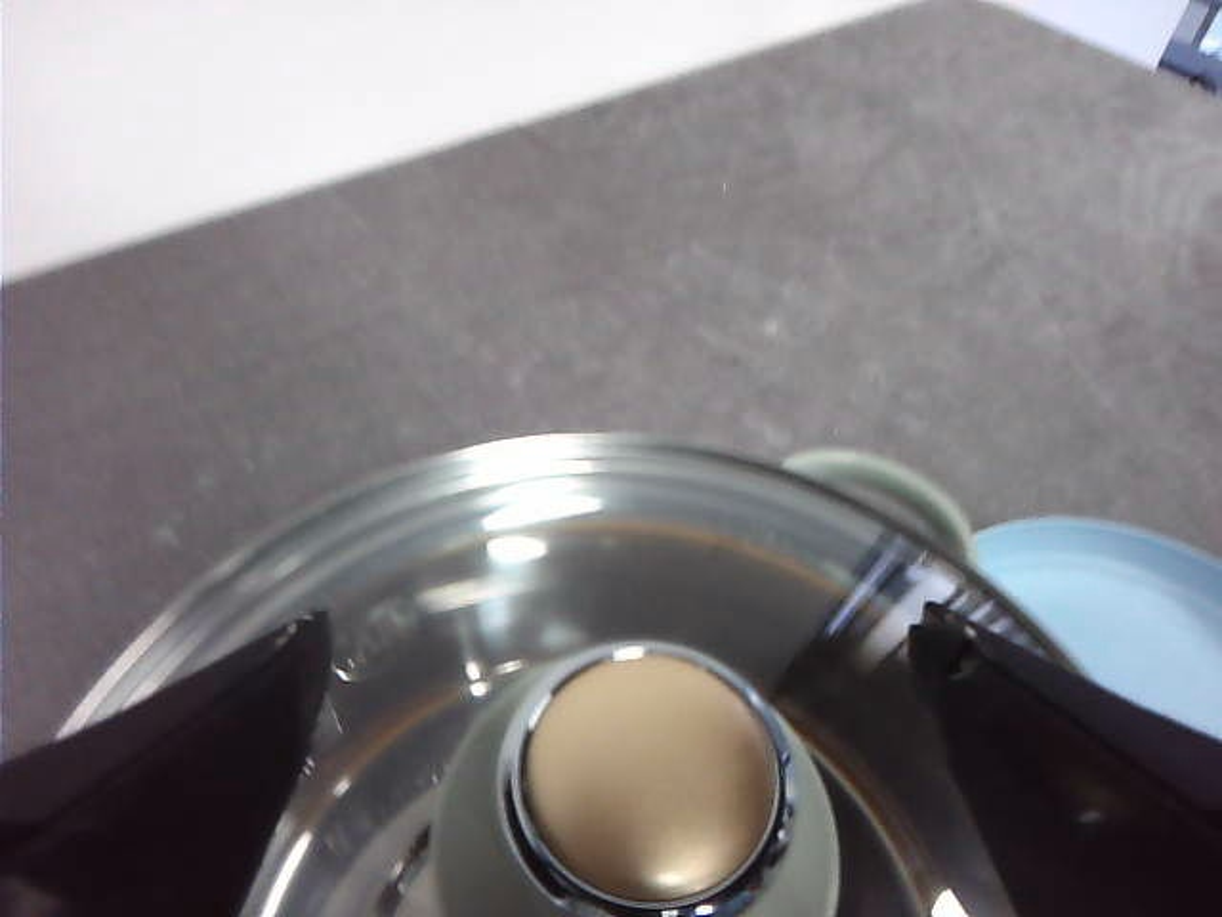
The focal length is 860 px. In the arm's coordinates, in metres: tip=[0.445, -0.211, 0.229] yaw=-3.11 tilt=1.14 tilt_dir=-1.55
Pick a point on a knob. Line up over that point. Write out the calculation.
Knob: pixel (650, 774)
Going straight down, the gripper lands at: (621, 702)
Gap right in the picture ~ 0.005 m
Gap up in the picture ~ -0.012 m
Picture right, in the arm's axes = (cos(yaw), sin(yaw)) = (cos(-3.11), sin(-3.11)) = (-1.000, -0.032)
Picture up, in the arm's axes = (-sin(yaw), cos(yaw)) = (0.032, -1.000)
Move = gap right * picture right + gap up * picture up = 0.005 * (-1.000, -0.032) + (-0.012) * (0.032, -1.000) = (-0.005, 0.012) m
Target = tip + move = (0.445, -0.211) + (-0.005, 0.012) = (0.440, -0.199) m
Length of the move = sqrt((-0.005)**2 + 0.012**2) = 0.013 m
Lined up before the move (within 0.02 m)? 0.013 < 0.02, so yes
